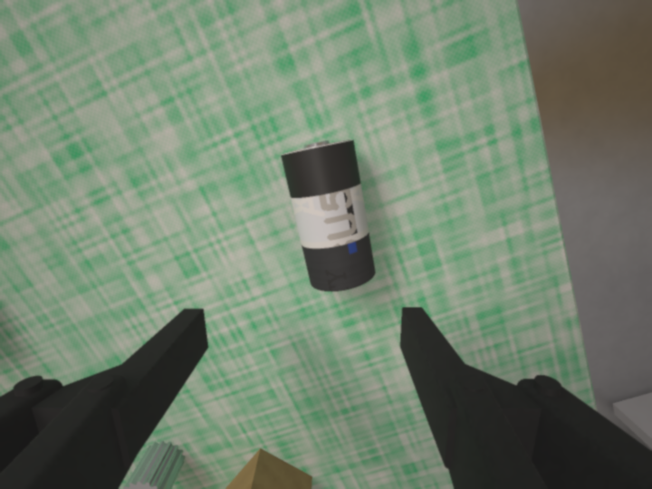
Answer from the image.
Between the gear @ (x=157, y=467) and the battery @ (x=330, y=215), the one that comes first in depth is the battery.
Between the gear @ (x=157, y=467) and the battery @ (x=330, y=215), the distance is 15.2 centimeters.
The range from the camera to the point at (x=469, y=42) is 11.2 centimeters.
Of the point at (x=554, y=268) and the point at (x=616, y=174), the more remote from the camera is the point at (x=616, y=174).
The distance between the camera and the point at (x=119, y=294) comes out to 14.2 centimeters.
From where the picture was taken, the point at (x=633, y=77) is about 82.7 centimeters away.
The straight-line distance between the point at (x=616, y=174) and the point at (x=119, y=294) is 121.3 centimeters.
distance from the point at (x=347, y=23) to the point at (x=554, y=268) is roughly 12.9 centimeters
